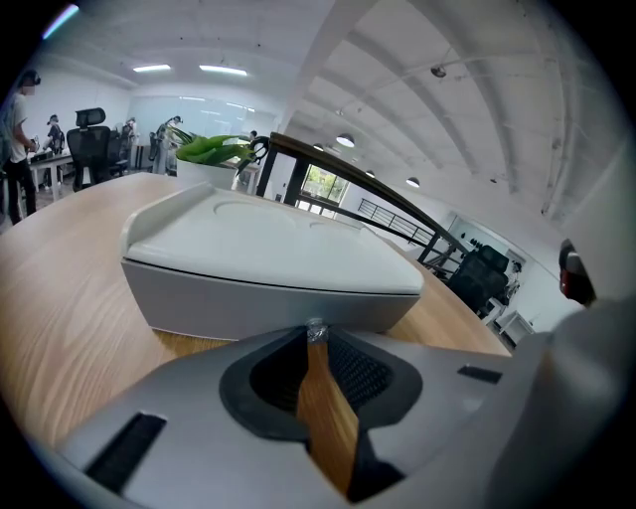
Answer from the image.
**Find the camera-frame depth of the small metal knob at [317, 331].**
About 0.11 m

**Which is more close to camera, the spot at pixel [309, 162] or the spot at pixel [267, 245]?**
The spot at pixel [267, 245]

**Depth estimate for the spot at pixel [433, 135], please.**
About 3.11 m

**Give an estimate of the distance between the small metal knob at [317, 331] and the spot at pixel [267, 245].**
About 0.07 m

